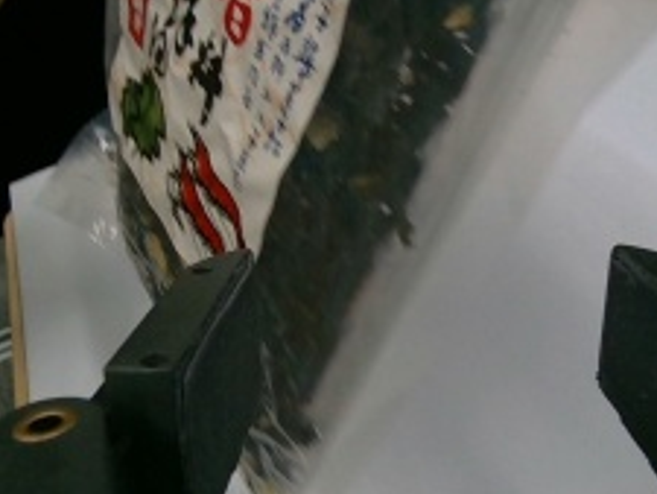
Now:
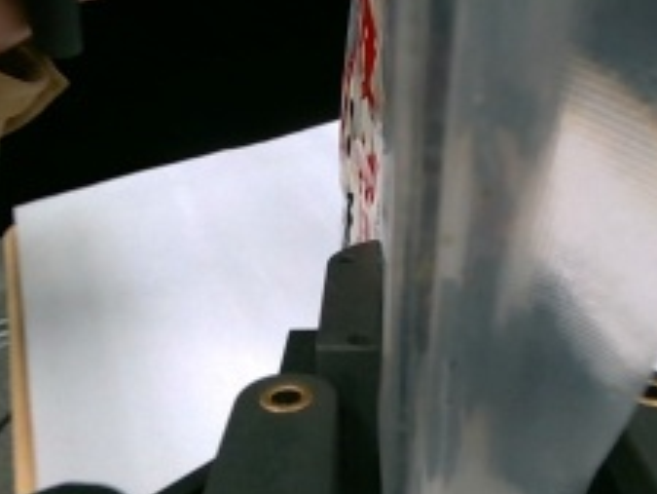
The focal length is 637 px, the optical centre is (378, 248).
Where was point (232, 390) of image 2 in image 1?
hidden
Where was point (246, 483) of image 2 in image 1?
on the gripper
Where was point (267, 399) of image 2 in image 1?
on the gripper
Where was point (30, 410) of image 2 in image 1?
hidden
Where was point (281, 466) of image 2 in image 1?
on the gripper
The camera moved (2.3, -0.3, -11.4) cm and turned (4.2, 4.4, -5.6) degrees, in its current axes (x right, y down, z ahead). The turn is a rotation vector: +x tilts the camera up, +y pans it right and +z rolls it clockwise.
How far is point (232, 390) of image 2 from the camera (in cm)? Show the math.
In image 1: hidden, so can't triangulate
Depth by eye ≈ 37.1 cm
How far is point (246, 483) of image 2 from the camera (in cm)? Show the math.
In image 1: it moves with the camera, so can't triangulate
Depth by eye ≈ 6.0 cm
